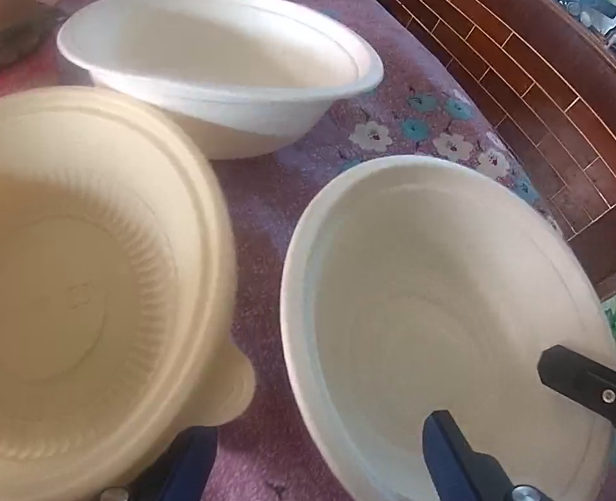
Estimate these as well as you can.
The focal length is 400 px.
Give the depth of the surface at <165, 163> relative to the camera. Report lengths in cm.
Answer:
That's 12 cm.
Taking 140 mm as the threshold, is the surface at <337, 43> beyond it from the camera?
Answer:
Yes.
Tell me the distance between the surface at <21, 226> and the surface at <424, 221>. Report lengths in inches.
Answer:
approx 7 in
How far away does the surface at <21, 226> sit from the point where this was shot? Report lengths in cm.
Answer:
Approximately 13 cm.
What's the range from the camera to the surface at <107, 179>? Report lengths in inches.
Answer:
The depth is 5 in.
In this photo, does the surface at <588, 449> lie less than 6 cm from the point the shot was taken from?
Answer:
No.
